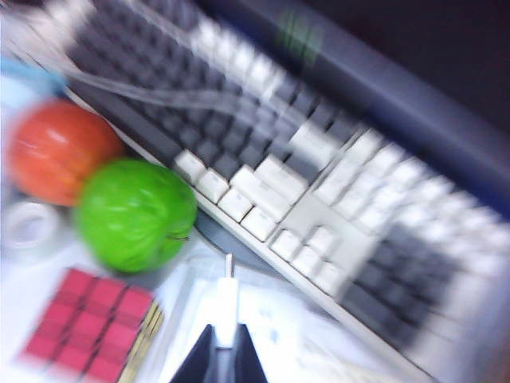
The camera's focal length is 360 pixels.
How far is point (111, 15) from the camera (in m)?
0.341
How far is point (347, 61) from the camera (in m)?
0.286
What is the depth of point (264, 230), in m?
0.277
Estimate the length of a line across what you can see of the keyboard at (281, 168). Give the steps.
Real size ~ 14.3 cm
Endpoints: (228, 232), (335, 104)
Apparent size = sqrt((335 - 228)**2 + (232 - 104)**2) = 167 px
